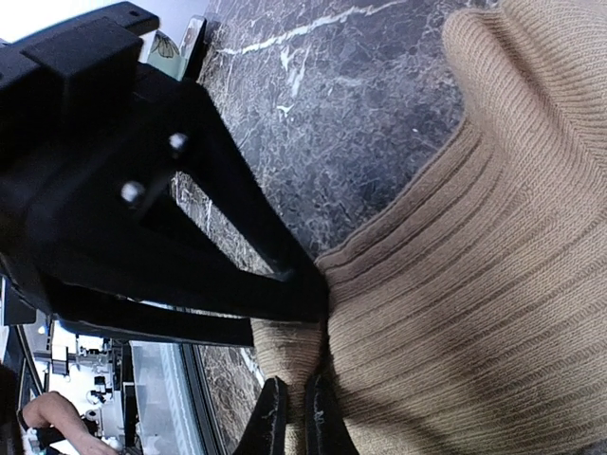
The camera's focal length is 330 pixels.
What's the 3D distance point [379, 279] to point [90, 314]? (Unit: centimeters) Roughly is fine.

I get 8 cm.

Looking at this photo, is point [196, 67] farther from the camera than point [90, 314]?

yes

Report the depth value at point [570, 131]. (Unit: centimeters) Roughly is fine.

Roughly 4 cm from the viewpoint.

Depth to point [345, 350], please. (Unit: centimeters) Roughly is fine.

I'd estimate 9 cm.

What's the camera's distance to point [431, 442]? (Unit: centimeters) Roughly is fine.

6 cm.

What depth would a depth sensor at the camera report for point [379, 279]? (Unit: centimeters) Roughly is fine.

8 cm, roughly.

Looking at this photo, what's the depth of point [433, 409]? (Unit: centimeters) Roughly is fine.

Depth: 6 cm.

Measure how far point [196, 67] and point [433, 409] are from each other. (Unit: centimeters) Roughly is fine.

About 41 cm, straight-line.

